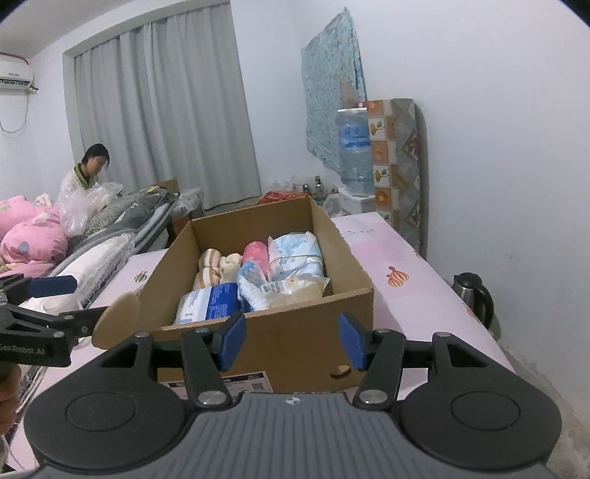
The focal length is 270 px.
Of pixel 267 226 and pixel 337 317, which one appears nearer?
pixel 337 317

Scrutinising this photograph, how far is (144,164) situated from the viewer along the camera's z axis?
8.874 ft

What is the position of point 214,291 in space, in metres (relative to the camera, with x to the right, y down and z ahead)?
(-0.100, 0.052, 0.337)

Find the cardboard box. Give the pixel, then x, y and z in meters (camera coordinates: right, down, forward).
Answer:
[280,332], at (-0.009, 0.062, 0.201)

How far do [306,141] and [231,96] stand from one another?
95.8 cm

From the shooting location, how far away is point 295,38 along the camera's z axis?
7.156 ft

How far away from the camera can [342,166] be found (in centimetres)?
128.4

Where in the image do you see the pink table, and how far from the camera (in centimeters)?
(405,272), 41.3 centimeters

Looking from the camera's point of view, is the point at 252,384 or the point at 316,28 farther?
the point at 316,28

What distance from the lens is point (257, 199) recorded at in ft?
9.692

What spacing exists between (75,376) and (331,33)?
2043 millimetres

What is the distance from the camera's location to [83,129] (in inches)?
92.40

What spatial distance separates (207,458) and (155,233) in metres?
1.177

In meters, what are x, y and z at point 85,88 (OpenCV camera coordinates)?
(-2.509, -1.956, 2.156)

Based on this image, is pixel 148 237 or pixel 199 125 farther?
pixel 199 125

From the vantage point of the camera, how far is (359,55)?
1.214 meters

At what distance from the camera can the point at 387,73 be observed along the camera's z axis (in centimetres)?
103.3

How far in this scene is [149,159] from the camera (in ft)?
8.828

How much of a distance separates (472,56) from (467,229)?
60.2cm
